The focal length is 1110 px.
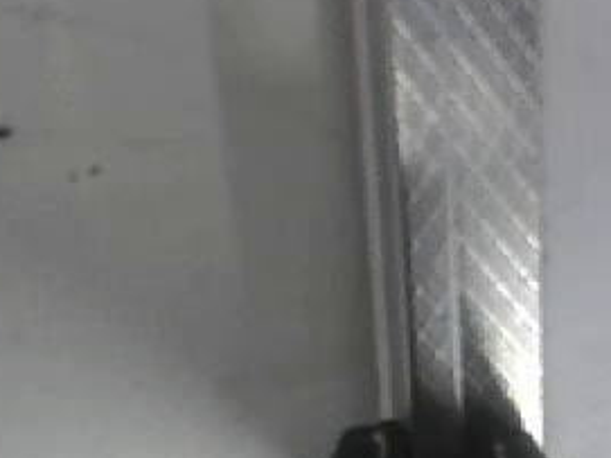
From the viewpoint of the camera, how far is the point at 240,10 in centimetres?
11.3

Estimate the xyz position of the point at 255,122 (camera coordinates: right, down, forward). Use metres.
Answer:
(-0.005, -0.011, 0.117)

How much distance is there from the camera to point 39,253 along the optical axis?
0.399 ft

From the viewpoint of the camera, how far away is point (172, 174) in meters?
0.121

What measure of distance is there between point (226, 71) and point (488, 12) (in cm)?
2.8

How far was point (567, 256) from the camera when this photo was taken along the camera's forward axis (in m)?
0.122

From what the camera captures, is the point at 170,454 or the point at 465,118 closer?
the point at 465,118

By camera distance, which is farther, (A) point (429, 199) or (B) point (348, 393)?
(B) point (348, 393)

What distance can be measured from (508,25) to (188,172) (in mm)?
38

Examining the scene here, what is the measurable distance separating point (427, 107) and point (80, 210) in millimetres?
40

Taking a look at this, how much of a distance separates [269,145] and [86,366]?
0.033 meters

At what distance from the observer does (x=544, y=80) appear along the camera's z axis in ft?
0.375

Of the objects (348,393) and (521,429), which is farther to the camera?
(348,393)

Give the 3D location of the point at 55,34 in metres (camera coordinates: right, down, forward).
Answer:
(-0.025, -0.020, 0.115)

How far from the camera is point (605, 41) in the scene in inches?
4.49

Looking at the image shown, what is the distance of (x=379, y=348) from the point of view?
12.5 centimetres

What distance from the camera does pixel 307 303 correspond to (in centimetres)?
12.8

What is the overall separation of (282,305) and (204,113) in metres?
0.025

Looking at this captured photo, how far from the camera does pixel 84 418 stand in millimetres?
129

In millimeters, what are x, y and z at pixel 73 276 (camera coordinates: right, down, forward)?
(-25, 5, 123)

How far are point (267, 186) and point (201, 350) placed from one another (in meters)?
0.022
